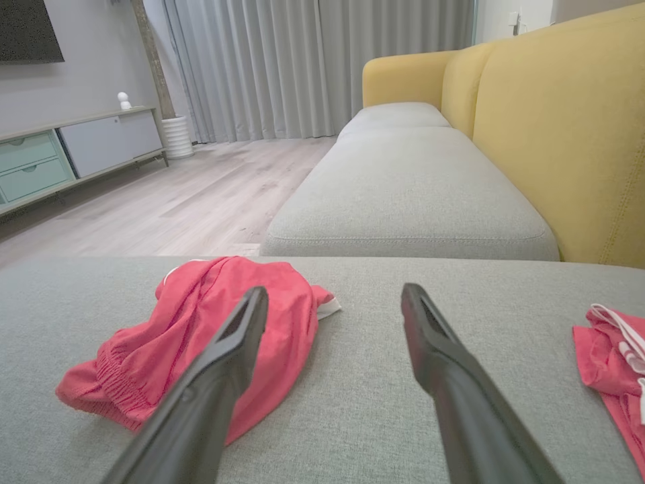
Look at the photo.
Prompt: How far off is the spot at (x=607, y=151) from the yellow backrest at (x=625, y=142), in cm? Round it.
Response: 3 cm.

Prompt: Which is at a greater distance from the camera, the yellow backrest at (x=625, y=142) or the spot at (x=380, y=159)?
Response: The spot at (x=380, y=159).

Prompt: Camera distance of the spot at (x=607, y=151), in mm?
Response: 485 mm.

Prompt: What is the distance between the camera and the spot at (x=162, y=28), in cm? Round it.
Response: 339 cm.

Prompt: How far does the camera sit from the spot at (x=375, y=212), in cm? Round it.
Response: 64 cm.

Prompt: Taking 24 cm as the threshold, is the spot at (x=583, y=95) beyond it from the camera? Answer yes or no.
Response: Yes.

